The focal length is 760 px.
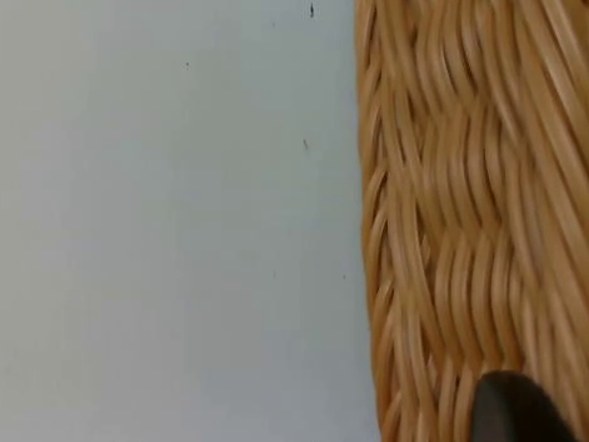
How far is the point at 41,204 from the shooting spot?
0.241 m

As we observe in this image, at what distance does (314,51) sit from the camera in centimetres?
31.3

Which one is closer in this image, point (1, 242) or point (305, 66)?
point (1, 242)

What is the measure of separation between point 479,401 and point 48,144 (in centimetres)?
17.5

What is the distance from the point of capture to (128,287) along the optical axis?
0.253m

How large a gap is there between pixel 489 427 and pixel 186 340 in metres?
0.168

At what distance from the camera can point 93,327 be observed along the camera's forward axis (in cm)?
24.5

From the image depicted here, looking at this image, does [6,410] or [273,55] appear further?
[273,55]

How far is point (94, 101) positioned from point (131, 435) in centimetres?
11.0

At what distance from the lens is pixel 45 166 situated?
9.58 inches

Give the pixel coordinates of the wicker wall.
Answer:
(507,190)

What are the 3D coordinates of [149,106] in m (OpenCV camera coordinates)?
(-0.050, -0.040, 0.265)

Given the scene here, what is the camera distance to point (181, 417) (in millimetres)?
258

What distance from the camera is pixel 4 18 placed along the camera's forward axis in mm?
243

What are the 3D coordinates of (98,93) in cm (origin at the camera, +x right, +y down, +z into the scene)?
(-6.6, -4.3, 25.6)

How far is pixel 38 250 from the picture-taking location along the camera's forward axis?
23.9 cm
